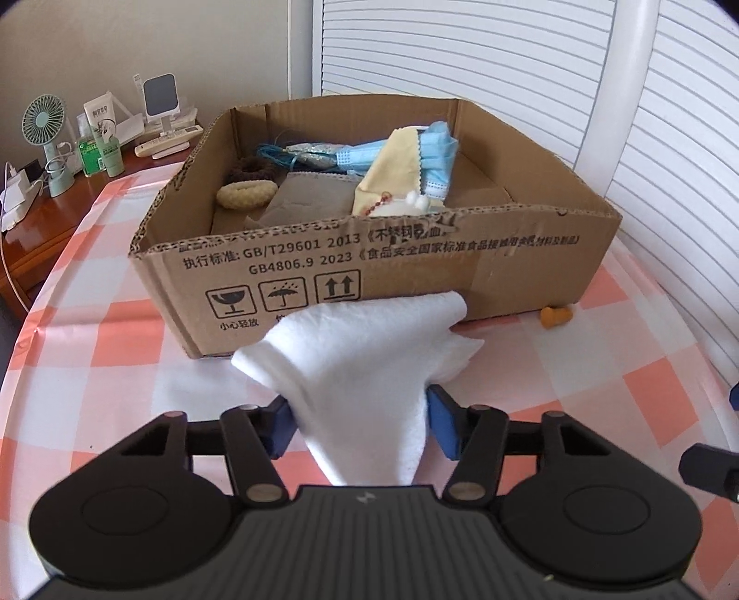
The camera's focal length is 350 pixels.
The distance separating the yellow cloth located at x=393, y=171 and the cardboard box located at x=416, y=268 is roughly 11 centimetres.
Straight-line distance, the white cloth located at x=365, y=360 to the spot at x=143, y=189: 33 centimetres.
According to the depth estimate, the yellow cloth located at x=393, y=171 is 23 centimetres from the camera.
